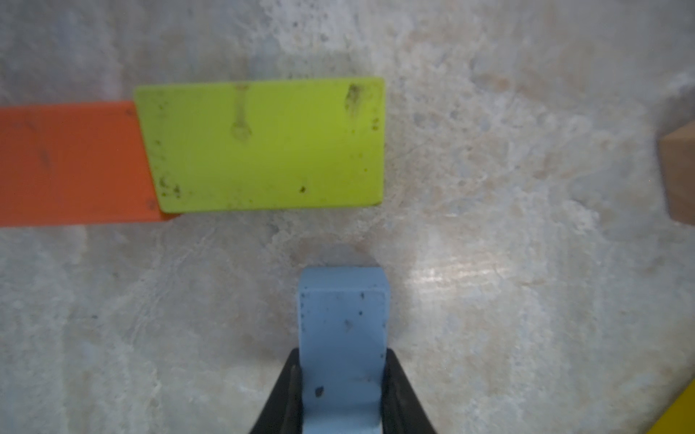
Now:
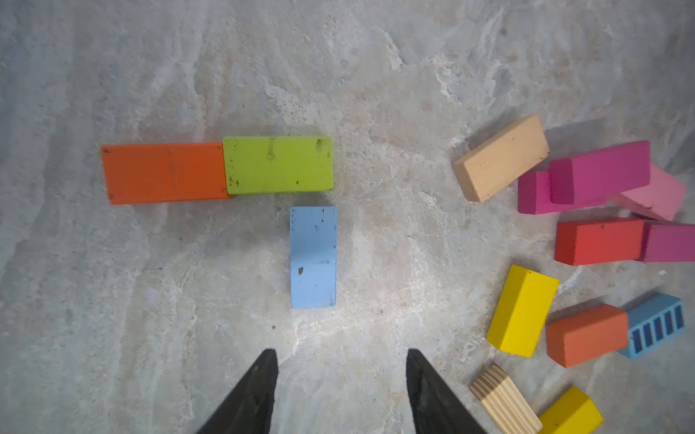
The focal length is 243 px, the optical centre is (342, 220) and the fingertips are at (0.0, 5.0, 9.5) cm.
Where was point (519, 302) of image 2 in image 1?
out of view
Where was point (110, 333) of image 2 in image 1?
[48, 394]
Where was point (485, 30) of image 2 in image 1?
out of view
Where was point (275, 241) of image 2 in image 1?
[271, 283]
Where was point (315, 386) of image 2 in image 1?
out of view
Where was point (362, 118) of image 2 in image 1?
[459, 31]
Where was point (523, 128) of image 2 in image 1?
out of view
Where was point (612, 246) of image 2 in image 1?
out of view
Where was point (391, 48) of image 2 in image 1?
out of view
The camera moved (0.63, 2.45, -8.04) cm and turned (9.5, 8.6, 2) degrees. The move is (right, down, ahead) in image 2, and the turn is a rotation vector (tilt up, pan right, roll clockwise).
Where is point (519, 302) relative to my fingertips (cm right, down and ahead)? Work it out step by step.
Match in image 1: out of view, so can't triangulate
Estimated depth: about 17.8 cm
Right of the camera: about 13.0 cm
Down from the camera: about 5.6 cm
Offset = (right, down, depth) - fingertips = (13.0, 5.6, 17.8) - (0.0, 5.0, 9.5) = (13.0, 0.6, 8.3) cm
Between the fingers? no
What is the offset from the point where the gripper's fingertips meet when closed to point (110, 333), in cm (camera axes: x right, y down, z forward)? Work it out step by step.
Match in image 1: (48, 394)
Lens distortion: small
With the camera's turn undone = (48, 394) rotated by (-9.5, -8.6, -2) degrees = (-128, 544)
Parallax in x = -128 - 110 = -238 px
Pixels from centre = -128 - 342 = -470 px
Depth = (focal length * move right - pixels from centre * move ahead) / parallax = (243 * 0.63 - (-470) * (-8.04)) / (-238) = (153.09 - 3778.8) / (-238) = -3625.71 / (-238) = 15.2 cm
Right of the camera: about -14.5 cm
Down from the camera: about 6.7 cm
Offset = (right, down, depth) - fingertips = (-14.5, 6.7, 15.2) - (0.0, 5.0, 9.5) = (-14.5, 1.7, 5.7) cm
Between the fingers? no
